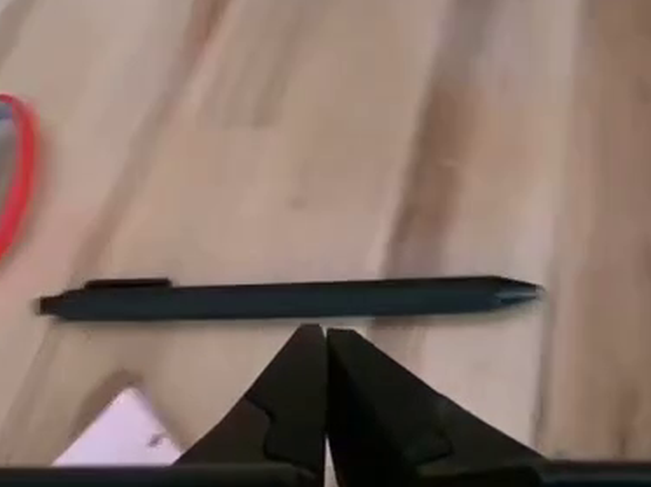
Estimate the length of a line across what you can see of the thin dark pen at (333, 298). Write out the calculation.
Physical span: about 14.8 cm
Endpoints: (39, 301), (540, 296)
Apparent span = sqrt((540 - 39)^2 + (301 - 296)^2) = 501 px
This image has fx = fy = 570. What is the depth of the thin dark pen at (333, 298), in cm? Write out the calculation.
Distance from the camera = focal length * physical span / apparent span = 570 * 14.8 / 501 = 16.8 cm
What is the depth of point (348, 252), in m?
0.168
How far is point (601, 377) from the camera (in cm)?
13.7
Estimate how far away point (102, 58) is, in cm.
23.6
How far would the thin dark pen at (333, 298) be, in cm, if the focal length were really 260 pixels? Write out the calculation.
Distance from the camera = focal length * physical span / apparent span = 260 * 14.8 / 501 = 7.7 cm
